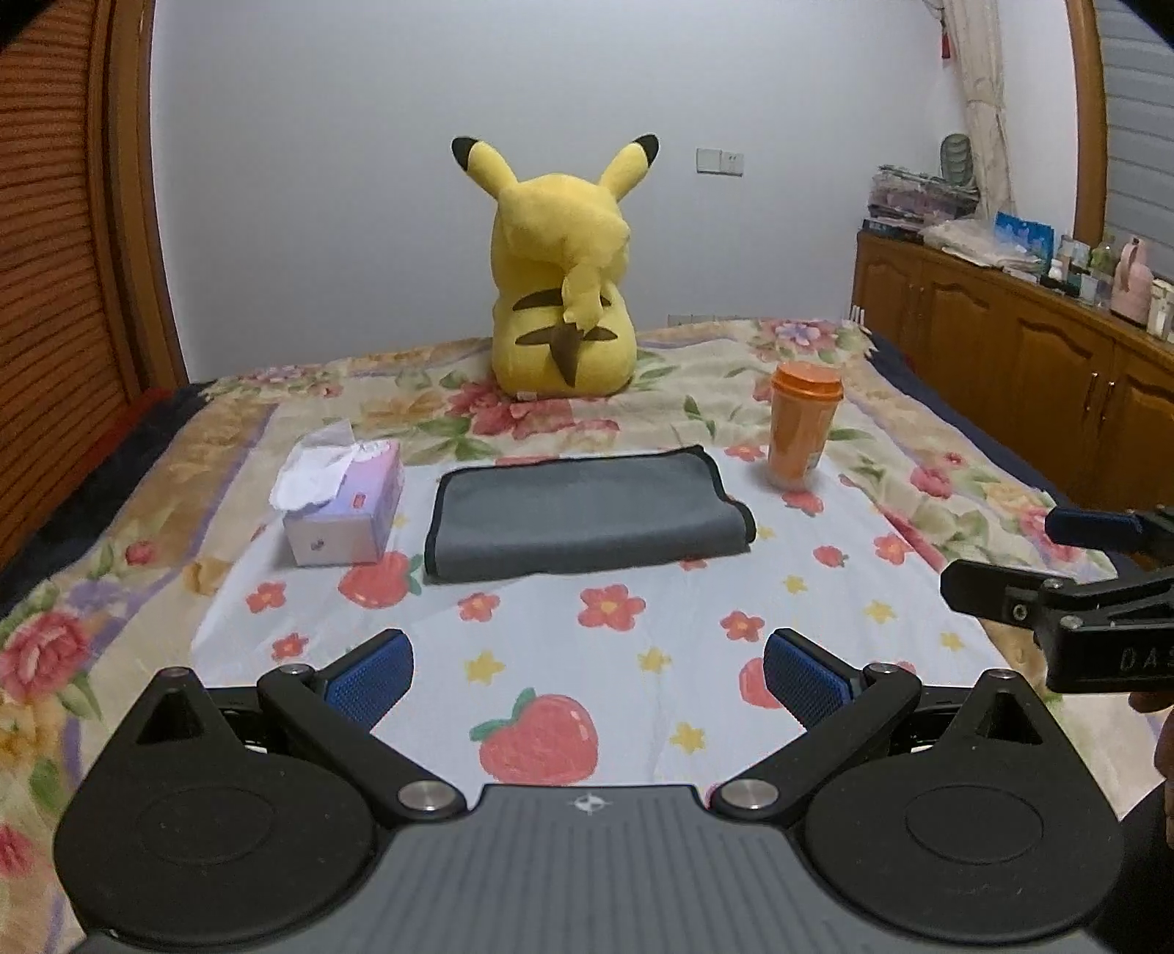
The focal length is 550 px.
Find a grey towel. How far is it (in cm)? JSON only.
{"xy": [582, 514], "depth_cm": 52.3}
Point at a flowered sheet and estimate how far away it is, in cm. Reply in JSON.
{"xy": [608, 660], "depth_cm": 38.8}
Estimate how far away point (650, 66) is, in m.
1.324
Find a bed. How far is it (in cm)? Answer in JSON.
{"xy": [916, 439], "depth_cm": 74.8}
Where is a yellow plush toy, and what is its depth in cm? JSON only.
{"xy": [560, 287], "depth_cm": 76.9}
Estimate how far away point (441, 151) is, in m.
1.391
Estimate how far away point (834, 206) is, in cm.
165.3
